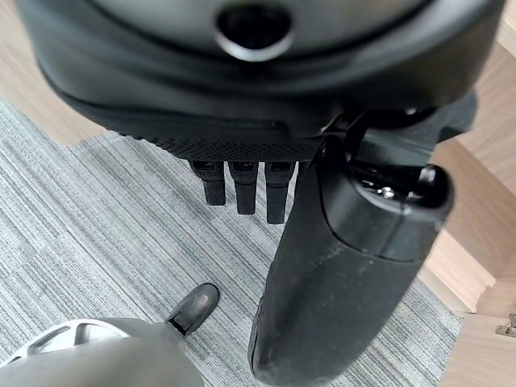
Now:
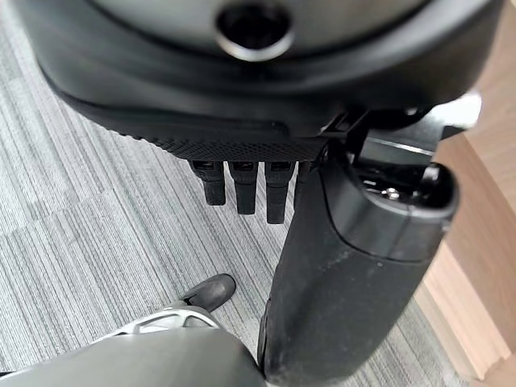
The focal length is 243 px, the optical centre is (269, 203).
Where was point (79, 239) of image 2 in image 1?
[46, 290]
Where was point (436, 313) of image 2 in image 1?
hidden
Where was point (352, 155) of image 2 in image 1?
on the gripper
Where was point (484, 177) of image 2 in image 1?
hidden
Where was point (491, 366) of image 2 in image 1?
[480, 296]
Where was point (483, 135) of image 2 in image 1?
hidden
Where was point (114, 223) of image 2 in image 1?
[78, 265]
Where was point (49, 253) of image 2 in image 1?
[21, 312]
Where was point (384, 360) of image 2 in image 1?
hidden
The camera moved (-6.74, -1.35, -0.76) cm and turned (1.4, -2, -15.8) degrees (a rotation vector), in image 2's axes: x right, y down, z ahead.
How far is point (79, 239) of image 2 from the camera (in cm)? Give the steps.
Match in image 1: (46, 290)
Lens distortion: small
Without the rotation = (46, 290) rotated by (-1.4, 2, 15.8) degrees = (44, 232)
Disparity in x = 44 - 79 = -35 px
Pixels from centre = 44 - 269 = -225 px
Depth = (focal length * move right - pixels from centre * move ahead) / disparity = (243 * (-6.74) - (-225) * (-0.76)) / (-35) = (-1637.82 - 171) / (-35) = -1808.82 / (-35) = 51.7 cm
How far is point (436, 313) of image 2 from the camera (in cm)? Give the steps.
Match in image 1: hidden, so can't triangulate
Estimated depth ~ 52.9 cm
